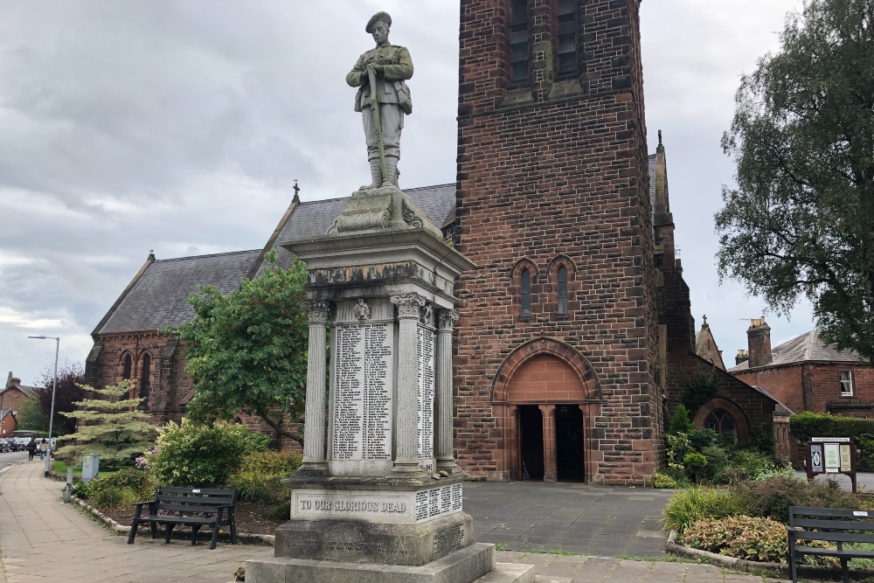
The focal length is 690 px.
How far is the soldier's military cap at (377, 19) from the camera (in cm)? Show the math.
Opposite edges: (365, 28), (391, 19)
Actual span ~ 35.6 cm
Apparent span = sqrt((391 - 365)**2 + (28 - 19)**2) = 28 px
Depth = focal length * actual span / apparent span = 690 * 35.6 / 28 = 877.3 cm
